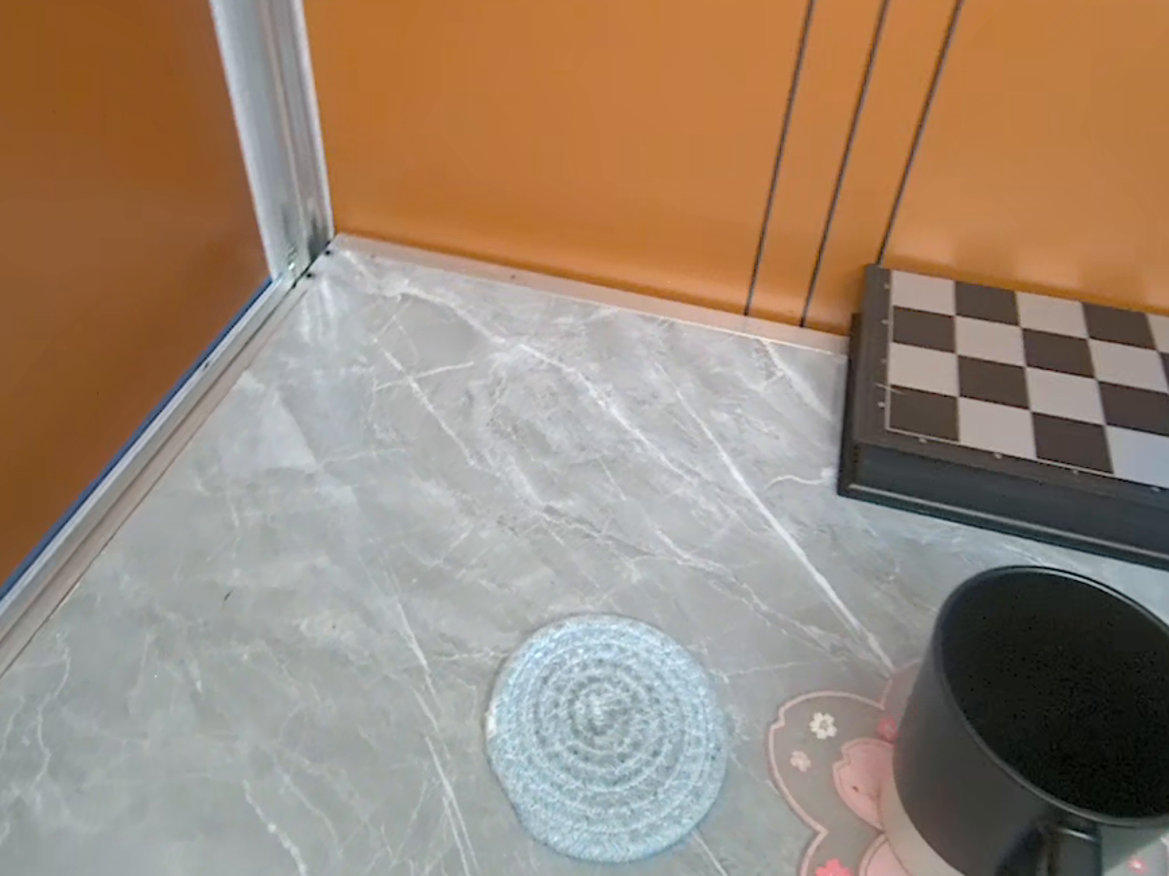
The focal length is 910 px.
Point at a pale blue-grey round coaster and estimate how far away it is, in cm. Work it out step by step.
Location: (606, 739)
Edge pixels: (551, 623), (665, 850)
Size in the image = sqrt((665 - 551)^2 + (850 - 623)^2) = 254 px
True size: about 10.7 cm
Distance = focal length * true size / size in the image = 910 * 10.7 / 254 = 38.3 cm
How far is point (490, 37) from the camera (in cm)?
57.2
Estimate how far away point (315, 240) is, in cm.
70.1
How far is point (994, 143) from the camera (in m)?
0.509
